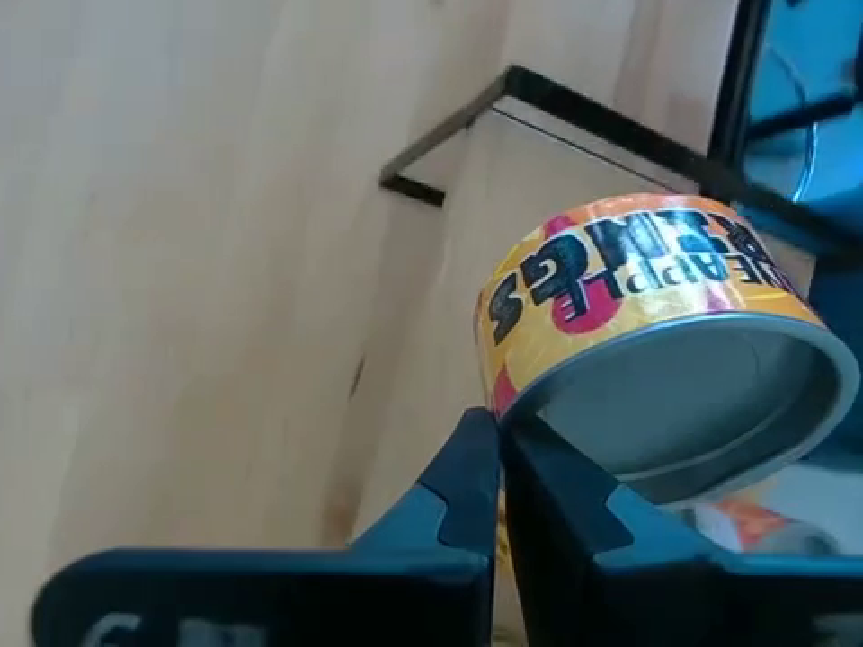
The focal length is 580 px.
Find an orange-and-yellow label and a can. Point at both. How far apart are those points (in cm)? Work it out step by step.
Orange-and-yellow label: at (637, 261), depth: about 10.1 cm
Can: at (709, 419), depth: about 12.8 cm
Difference in the image plane: about 4.1 cm
Depth difference = 12.8 - 10.1 = 2.7 cm
Distance = sqrt(difference in the image plane^2 + depth difference^2) = sqrt(4.1^2 + 2.7^2) = 4.9 cm
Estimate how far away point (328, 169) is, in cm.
35.5
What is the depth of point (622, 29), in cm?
42.5
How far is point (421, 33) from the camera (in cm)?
37.1
